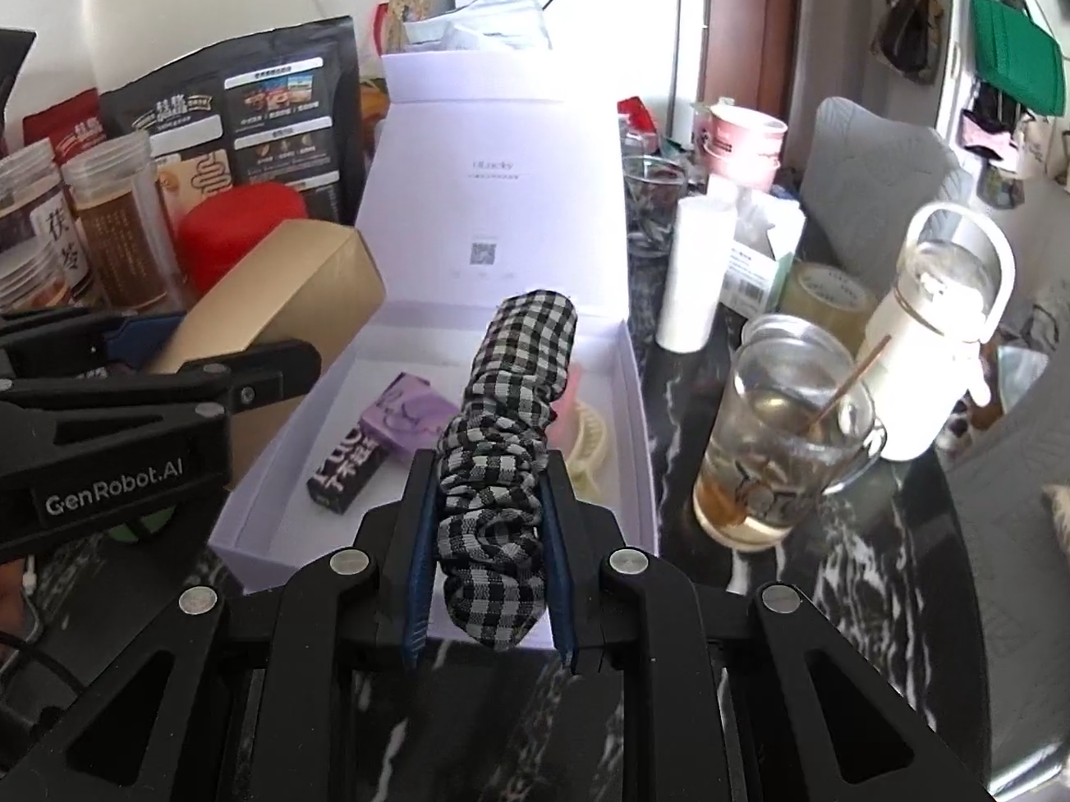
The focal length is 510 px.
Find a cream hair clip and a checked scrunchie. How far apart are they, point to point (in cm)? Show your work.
Cream hair clip: pixel (594, 446), depth ≈ 30.6 cm
Checked scrunchie: pixel (503, 436), depth ≈ 11.3 cm
Difference across the image ≈ 8.0 cm
Depth difference = 30.6 - 11.3 = 19.3 cm
Total distance = √(difference across the image² + depth difference²) = √(8.0² + 19.3²) = 20.9 cm
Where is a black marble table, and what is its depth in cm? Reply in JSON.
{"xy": [862, 580], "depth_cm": 22.6}
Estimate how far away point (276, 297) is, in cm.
16.1
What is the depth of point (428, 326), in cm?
38.7
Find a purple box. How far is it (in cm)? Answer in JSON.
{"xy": [410, 411], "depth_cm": 32.0}
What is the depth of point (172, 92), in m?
0.332
